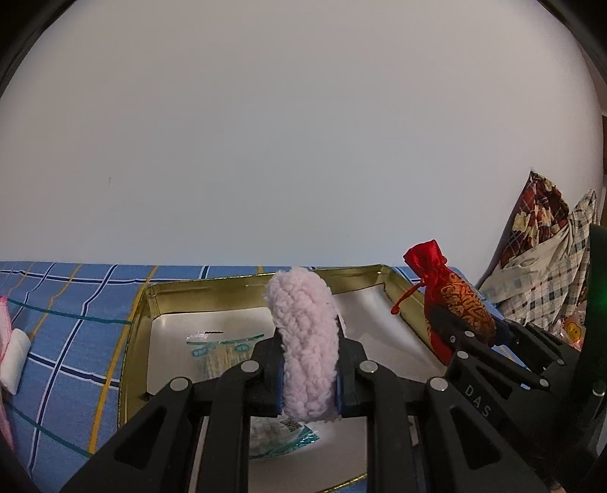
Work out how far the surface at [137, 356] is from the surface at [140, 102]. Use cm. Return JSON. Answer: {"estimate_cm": 28}
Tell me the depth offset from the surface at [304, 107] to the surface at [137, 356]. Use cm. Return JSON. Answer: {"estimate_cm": -9}
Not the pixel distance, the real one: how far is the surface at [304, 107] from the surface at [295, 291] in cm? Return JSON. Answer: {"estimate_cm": 23}
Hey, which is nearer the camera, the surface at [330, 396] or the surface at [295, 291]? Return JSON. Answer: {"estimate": "surface at [330, 396]"}
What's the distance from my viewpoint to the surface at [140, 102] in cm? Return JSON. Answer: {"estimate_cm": 18}
